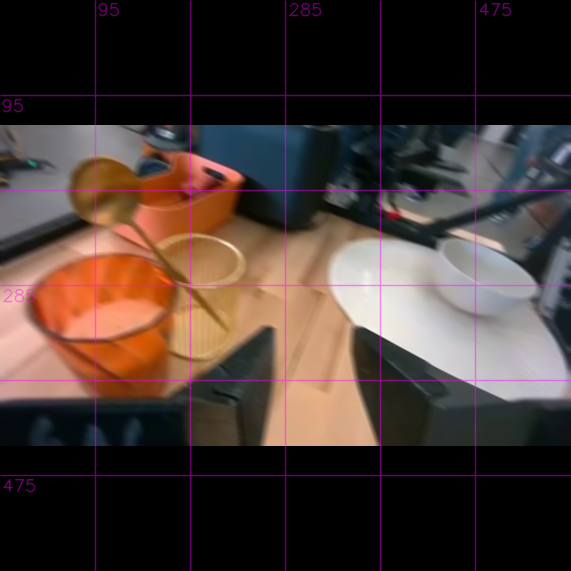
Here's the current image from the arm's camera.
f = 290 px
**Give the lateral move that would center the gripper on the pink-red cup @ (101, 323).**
15 centimeters left.

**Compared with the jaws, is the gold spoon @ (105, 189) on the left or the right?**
Left.

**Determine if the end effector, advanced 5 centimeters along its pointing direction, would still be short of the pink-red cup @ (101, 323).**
Yes.

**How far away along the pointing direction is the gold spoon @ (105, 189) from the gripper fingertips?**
12 centimeters.

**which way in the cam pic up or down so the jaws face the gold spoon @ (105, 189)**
Up.

